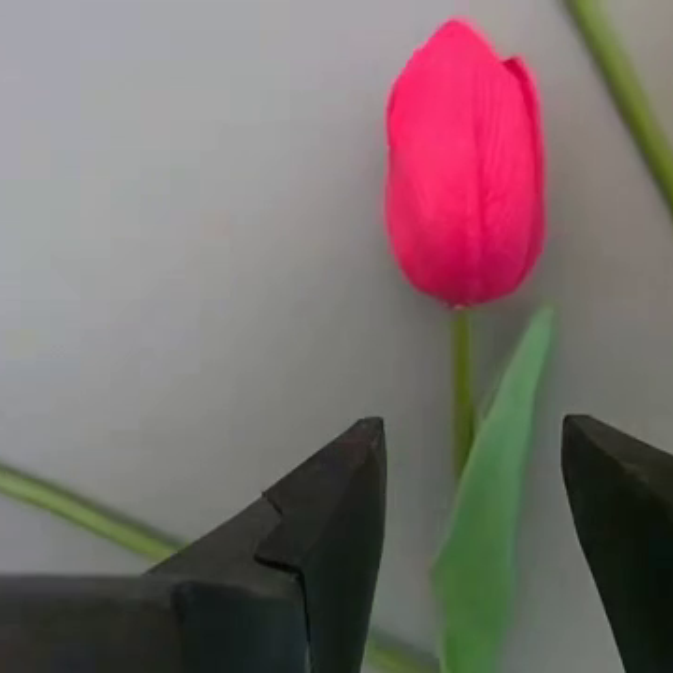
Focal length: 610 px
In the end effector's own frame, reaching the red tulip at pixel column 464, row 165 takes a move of 0.2cm left, 4.9cm up and 0.9cm forward.
